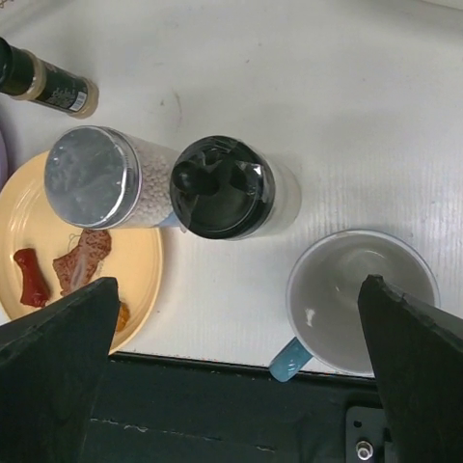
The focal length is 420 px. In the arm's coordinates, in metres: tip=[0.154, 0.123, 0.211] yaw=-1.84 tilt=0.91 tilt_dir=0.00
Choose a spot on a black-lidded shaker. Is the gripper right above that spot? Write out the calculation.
Black-lidded shaker: at (223, 187)
Going straight down, the gripper lands at: (294, 264)
Offset right in the image ≈ -0.038 m
Offset up in the image ≈ 0.044 m
Image right, in the arm's axes = (cos(yaw), sin(yaw)) = (cos(-1.84), sin(-1.84)) = (-0.266, -0.964)
Image up, in the arm's axes = (-sin(yaw), cos(yaw)) = (0.964, -0.266)
Move = offset right × image right + offset up × image up = -0.038 × (-0.266, -0.964) + 0.044 × (0.964, -0.266) = (0.053, 0.025) m
Target = tip + move = (0.154, 0.123) + (0.053, 0.025) = (0.207, 0.148) m
Length of the move = √(0.053² + 0.025²) = 0.059 m
Lined up (within 0.02 m)? 0.059 ≥ 0.02, so no
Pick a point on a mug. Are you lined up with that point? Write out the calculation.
Mug: at (329, 299)
Going straight down, the gripper lands at: (294, 264)
Offset right in the image ≈ 0.016 m
Offset up in the image ≈ -0.025 m
Image right, in the arm's axes = (cos(yaw), sin(yaw)) = (cos(-1.84), sin(-1.84)) = (-0.266, -0.964)
Image up, in the arm's axes = (-sin(yaw), cos(yaw)) = (0.964, -0.266)
Move = offset right × image right + offset up × image up = 0.016 × (-0.266, -0.964) + (-0.025) × (0.964, -0.266) = (-0.028, -0.009) m
Target = tip + move = (0.154, 0.123) + (-0.028, -0.009) = (0.126, 0.114) m
Length of the move = √((-0.028)² + (-0.009)²) = 0.029 m
Lined up (within 0.02 m)? 0.029 ≥ 0.02, so no
